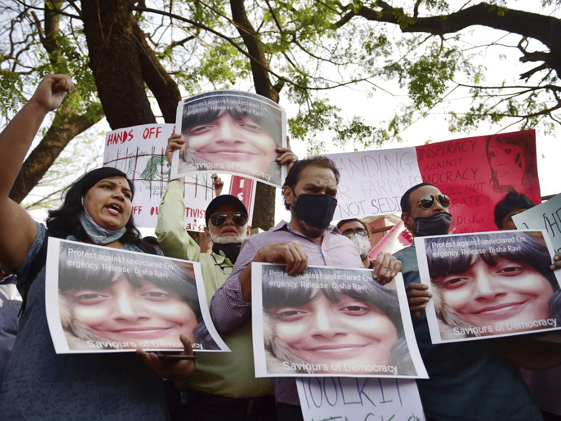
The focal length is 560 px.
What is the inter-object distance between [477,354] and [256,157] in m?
1.34

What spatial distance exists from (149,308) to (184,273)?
0.23 meters

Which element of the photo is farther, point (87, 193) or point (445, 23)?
point (445, 23)

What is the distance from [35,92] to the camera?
1.94 m

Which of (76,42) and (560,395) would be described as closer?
(560,395)

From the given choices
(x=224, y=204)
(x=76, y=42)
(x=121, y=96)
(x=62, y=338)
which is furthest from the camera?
(x=76, y=42)

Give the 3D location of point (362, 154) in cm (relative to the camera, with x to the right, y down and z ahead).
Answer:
(55, -38, 377)

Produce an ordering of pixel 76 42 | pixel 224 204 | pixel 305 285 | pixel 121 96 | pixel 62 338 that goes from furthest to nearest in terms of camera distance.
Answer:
pixel 76 42 → pixel 121 96 → pixel 224 204 → pixel 305 285 → pixel 62 338

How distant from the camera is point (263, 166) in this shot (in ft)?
9.12

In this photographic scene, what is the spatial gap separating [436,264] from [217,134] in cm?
121

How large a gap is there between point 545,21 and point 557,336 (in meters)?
5.26

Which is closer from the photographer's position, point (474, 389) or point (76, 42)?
point (474, 389)

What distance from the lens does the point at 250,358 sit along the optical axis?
91.7 inches

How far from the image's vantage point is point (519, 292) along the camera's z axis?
2.34m

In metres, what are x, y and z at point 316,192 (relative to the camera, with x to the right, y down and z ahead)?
(0.16, -0.08, 2.49)

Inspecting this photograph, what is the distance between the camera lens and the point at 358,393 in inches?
82.3

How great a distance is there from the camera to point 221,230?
2.97m

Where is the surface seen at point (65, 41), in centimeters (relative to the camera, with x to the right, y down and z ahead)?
(-220, -173, 572)

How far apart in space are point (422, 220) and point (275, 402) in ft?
3.76

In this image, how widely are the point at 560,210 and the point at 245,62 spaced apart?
5.68 meters

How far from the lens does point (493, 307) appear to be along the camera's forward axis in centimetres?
230

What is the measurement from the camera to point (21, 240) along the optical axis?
76.7 inches

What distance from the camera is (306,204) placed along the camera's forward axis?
8.15 feet
